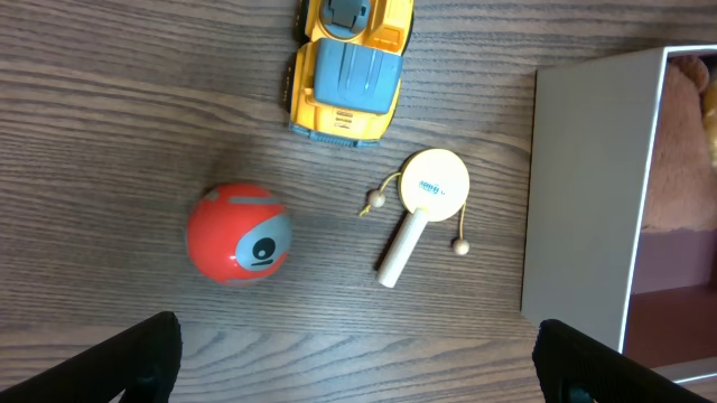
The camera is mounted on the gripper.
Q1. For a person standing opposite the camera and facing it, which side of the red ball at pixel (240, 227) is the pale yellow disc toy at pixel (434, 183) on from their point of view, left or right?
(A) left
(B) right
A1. A

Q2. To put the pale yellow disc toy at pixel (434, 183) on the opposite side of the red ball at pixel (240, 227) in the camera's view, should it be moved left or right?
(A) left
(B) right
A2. A

